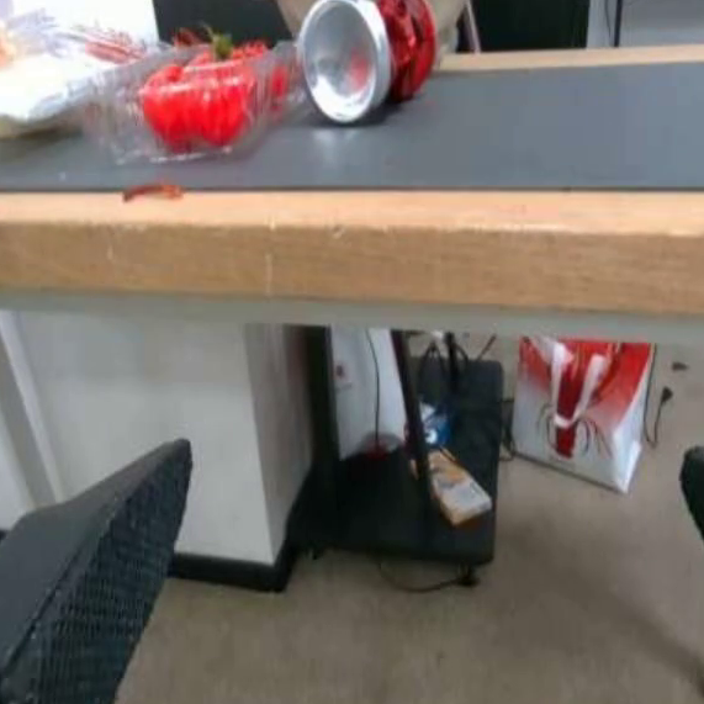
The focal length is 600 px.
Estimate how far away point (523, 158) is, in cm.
23.9
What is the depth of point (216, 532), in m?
1.146
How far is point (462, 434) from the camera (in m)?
1.384
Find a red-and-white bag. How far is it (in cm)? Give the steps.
Position in the image: (580, 386)
Opposite edges: (514, 402), (643, 419)
Span in pixels = √((643 - 514)² + (419 - 402)²) = 130 px
Actual span ≈ 28.7 cm
Depth = focal length × actual span / span in pixels = 600 × 28.7 / 130 = 132.5 cm
